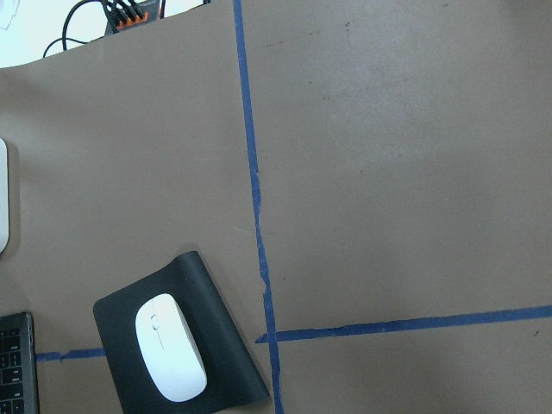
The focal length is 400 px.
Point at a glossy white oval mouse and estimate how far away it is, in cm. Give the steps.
Location: (169, 351)
Edges: (143, 359), (194, 339)
Size in pixels = sqrt((194 - 143)^2 + (359 - 339)^2) = 55 px
Actual size: about 6.1 cm
Depth = focal length * actual size / size in pixels = 400 * 6.1 / 55 = 44.4 cm
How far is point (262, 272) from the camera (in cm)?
42.8
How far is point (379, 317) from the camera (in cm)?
38.8
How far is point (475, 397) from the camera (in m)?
0.36
